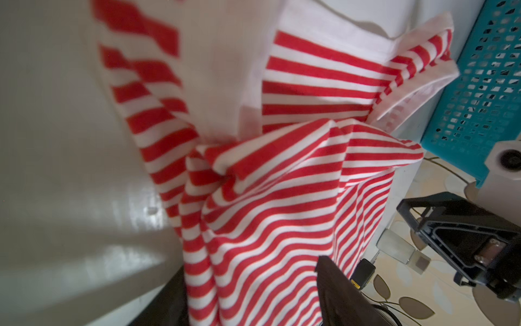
Q: Relative to the fingertips, is the striped cloth at (283, 212) or the basket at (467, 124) nearer?
A: The striped cloth
